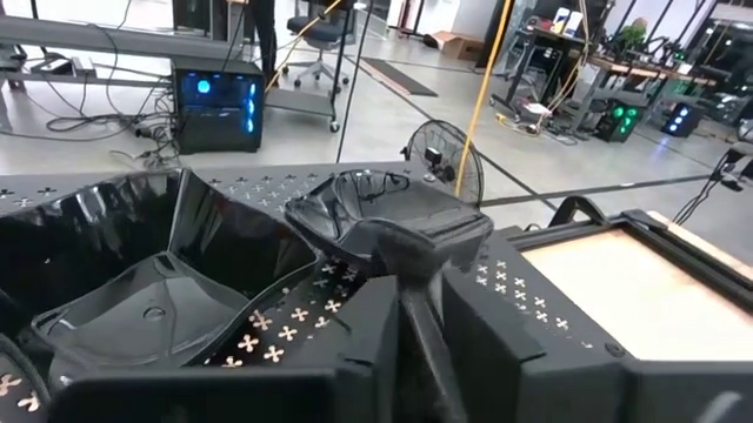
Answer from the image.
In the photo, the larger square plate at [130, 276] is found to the left of the gripper.
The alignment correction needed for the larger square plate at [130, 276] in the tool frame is 112 millimeters to the left and 21 millimeters down.
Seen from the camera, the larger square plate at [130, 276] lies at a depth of 154 millimeters.
